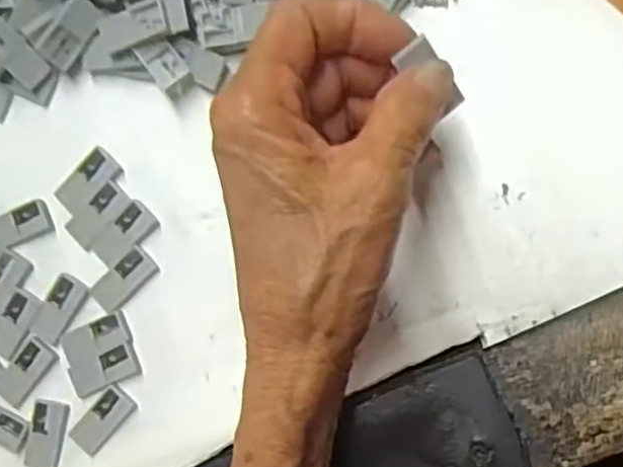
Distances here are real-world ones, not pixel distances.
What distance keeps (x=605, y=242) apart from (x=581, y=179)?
25mm

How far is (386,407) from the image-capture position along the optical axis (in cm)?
25.2

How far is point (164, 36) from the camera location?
28.7 cm

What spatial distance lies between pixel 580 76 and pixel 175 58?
0.156 m

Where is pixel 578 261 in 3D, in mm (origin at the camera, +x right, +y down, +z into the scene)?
(100, 11, 254)

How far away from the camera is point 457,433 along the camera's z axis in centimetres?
24.7

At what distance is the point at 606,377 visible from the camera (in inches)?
9.92

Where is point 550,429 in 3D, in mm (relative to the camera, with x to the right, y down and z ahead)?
(92, 75, 251)

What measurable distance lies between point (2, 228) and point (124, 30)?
9.4 cm

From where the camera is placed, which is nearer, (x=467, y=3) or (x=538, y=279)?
(x=538, y=279)

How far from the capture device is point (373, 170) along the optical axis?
0.199 meters

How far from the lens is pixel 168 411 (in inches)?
10.73

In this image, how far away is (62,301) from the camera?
29.0cm

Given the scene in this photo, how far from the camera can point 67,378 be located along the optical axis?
0.286 metres

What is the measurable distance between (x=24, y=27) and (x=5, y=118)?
0.124ft

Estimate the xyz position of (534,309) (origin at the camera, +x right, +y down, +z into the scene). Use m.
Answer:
(0.084, 0.029, 0.255)

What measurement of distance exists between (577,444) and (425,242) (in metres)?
0.097

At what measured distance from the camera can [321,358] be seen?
0.197 meters

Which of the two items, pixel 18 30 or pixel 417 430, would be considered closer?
pixel 417 430

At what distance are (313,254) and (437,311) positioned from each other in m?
0.088

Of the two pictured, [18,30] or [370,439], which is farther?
[18,30]
